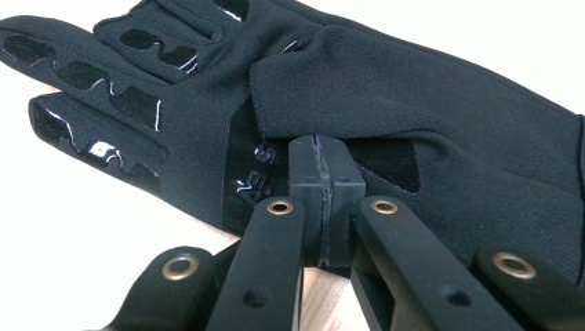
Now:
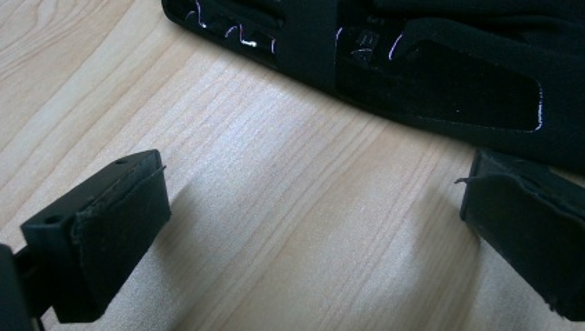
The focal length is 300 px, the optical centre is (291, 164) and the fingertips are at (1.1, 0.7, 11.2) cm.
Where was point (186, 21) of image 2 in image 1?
[58, 143]
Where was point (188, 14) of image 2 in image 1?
[60, 138]
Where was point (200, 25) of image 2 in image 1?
[74, 149]
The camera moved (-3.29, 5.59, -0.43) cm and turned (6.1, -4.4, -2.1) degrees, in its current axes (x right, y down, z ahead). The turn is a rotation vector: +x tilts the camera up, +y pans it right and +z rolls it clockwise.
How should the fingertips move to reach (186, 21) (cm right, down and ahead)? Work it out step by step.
Match in image 1: (58, 143)
Lens distortion: small
With the camera's turn undone = (58, 143) rotated by (-6.1, 4.4, 2.1) degrees = (94, 168)
Parallax in y = 168 - 21 = 147 px
Pixels from centre = 168 - 164 = 4 px
Depth = (focal length * move down - pixels from centre * move ahead) / parallax = (300 * 5.59 - 4 * (-0.43)) / 147 = (1677 - (-1.72)) / 147 = 1678.72 / 147 = 11.4 cm
Right of the camera = (x - centre x) * depth / focal length = (186 - 291) * 11.4 / 300 = -4.0 cm
Down from the camera = (y - centre y) * depth / focal length = (21 - 164) * 11.4 / 300 = -5.4 cm
From the fingertips = (right, down, depth) - fingertips = (-4.0, -5.4, 11.4) - (1.1, 0.7, 11.2) = (-5.1, -6.1, 0.2) cm
Between the fingers? no
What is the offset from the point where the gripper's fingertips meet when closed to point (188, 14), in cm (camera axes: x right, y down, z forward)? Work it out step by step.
Match in image 1: (60, 138)
Lens distortion: small
With the camera's turn undone = (60, 138) rotated by (-6.1, 4.4, 2.1) degrees = (96, 163)
Parallax in y = 163 - 14 = 149 px
Pixels from centre = 163 - 164 = -1 px
Depth = (focal length * move down - pixels from centre * move ahead) / parallax = (300 * 5.59 - (-1) * (-0.43)) / 149 = (1677 - 0.43) / 149 = 1676.57 / 149 = 11.3 cm
Right of the camera = (x - centre x) * depth / focal length = (188 - 291) * 11.3 / 300 = -3.9 cm
Down from the camera = (y - centre y) * depth / focal length = (14 - 164) * 11.3 / 300 = -5.7 cm
From the fingertips = (right, down, depth) - fingertips = (-3.9, -5.7, 11.3) - (1.1, 0.7, 11.2) = (-5.0, -6.4, 0.1) cm
Between the fingers? no
